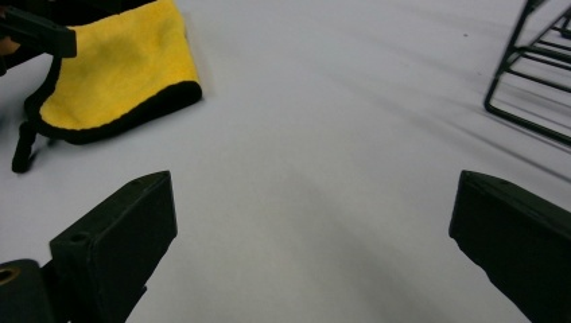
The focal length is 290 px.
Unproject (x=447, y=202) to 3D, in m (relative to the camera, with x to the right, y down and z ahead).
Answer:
(0.091, 0.023, 0.163)

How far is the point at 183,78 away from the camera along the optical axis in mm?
254

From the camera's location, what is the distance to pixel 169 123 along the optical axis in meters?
0.253

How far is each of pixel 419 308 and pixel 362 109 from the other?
5.39 inches

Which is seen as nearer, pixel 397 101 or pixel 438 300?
pixel 438 300

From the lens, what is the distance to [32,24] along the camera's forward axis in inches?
7.97

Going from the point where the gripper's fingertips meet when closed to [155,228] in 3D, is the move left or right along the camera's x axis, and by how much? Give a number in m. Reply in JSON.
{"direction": "left", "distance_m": 0.044}

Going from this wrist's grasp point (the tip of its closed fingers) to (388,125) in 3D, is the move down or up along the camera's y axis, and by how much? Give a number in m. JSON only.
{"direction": "up", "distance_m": 0.031}

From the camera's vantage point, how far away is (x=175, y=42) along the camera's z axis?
0.298 meters

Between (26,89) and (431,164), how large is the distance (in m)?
0.430

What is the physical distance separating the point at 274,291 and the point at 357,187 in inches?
3.05

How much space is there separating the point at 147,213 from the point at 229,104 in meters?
0.188

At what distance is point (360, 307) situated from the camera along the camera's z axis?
14.0 cm

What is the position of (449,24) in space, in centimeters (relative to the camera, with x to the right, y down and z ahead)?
(14.9, -12.4, 26.4)

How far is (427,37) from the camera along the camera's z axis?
25.9 cm

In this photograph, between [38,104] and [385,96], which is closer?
[385,96]

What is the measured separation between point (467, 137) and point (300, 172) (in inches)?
4.31

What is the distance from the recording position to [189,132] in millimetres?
240

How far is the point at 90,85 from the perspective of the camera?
11.46 inches

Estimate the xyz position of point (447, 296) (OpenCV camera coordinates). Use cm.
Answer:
(7.6, 6.3, 13.6)

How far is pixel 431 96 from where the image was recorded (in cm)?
21.5

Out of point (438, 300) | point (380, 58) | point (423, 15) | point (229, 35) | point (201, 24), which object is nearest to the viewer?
point (438, 300)

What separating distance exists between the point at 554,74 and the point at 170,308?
0.957ft

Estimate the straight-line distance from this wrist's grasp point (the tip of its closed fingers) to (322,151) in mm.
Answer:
93

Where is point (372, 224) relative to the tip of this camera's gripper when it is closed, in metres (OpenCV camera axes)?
(0.040, 0.029, 0.052)

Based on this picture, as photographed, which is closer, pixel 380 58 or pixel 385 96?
pixel 385 96

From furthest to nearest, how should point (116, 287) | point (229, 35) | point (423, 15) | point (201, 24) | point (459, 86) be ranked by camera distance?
point (201, 24), point (229, 35), point (423, 15), point (459, 86), point (116, 287)
